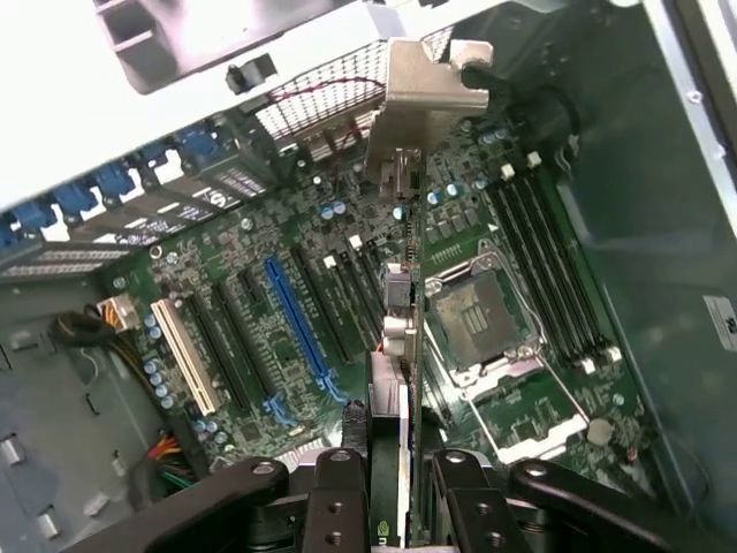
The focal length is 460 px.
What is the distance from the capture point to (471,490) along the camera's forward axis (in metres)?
0.090

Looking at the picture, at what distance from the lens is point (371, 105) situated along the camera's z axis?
11.26 inches

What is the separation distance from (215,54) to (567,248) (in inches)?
11.43

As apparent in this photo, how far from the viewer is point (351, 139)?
0.304m

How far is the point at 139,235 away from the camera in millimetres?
281

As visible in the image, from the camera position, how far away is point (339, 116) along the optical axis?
0.944ft

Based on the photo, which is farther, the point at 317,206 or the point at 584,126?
the point at 317,206

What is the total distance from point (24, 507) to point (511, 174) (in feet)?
1.061

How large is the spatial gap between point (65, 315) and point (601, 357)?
1.138 ft

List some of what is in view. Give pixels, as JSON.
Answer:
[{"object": "gpu", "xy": [395, 312]}]

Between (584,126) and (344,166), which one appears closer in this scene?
(584,126)

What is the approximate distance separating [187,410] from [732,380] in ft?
1.094

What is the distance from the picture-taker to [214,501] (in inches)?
3.41

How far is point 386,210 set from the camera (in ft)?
1.057

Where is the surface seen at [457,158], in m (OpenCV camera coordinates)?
(0.064, -0.088, 0.321)

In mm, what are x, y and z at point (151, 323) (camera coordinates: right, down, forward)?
(-151, 29, 316)

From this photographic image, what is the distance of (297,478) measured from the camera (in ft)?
0.349

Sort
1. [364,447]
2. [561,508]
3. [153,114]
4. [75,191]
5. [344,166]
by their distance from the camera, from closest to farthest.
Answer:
1. [561,508]
2. [364,447]
3. [153,114]
4. [75,191]
5. [344,166]
